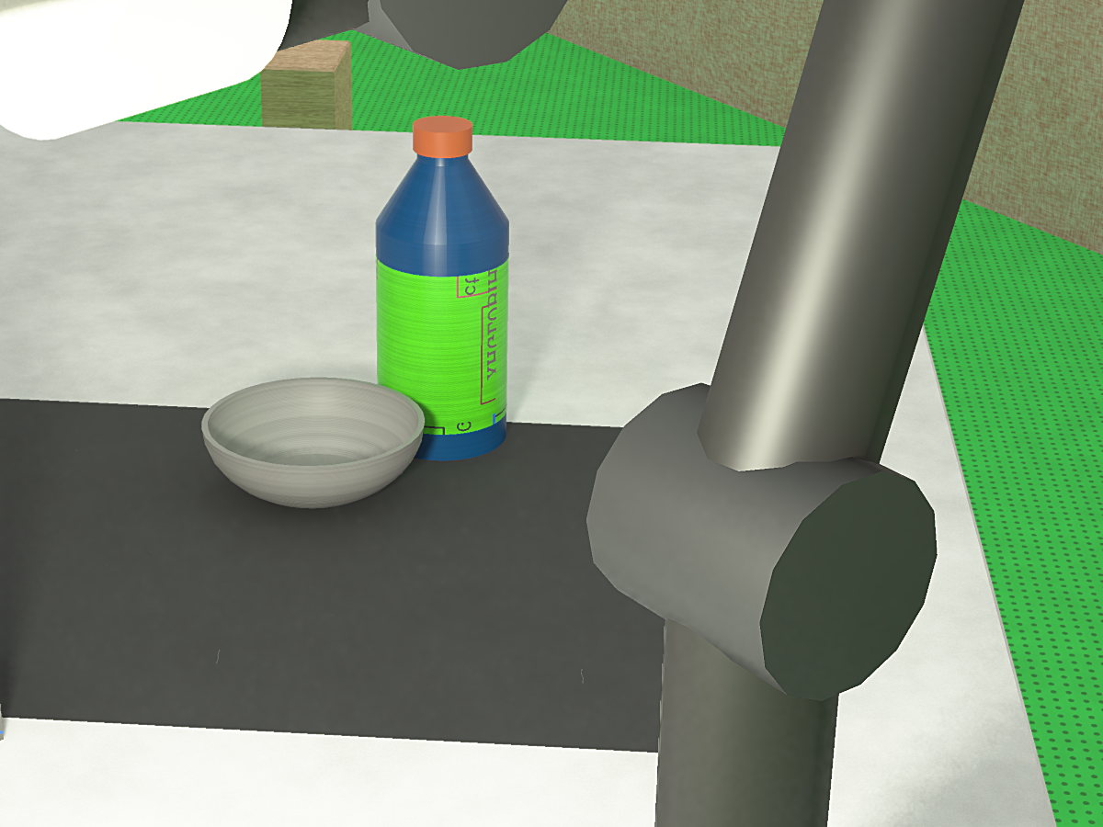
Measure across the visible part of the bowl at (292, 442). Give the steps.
Physical size: about 10.5 cm
Endpoints: (204, 442), (420, 442)
Apparent size = 420 - 204 = 216 px
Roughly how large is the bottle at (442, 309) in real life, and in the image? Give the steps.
Physical size: about 17.7 cm
Endpoints: (442, 116), (442, 459)
Apparent size = 459 - 116 = 343 px
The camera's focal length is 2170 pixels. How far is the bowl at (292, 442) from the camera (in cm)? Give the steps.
Depth = focal length * physical size / apparent size = 2170 * 10.5 / 216 = 105.5 cm
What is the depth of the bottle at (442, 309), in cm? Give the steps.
Depth = focal length * physical size / apparent size = 2170 * 17.7 / 343 = 112.0 cm
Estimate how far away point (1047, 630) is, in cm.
258.0
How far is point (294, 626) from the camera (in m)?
0.97
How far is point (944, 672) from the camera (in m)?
0.95
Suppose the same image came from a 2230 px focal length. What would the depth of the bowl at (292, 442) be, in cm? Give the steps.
Depth = focal length * physical size / apparent size = 2230 * 10.5 / 216 = 108.4 cm
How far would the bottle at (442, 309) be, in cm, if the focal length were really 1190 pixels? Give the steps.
Depth = focal length * physical size / apparent size = 1190 * 17.7 / 343 = 61.4 cm
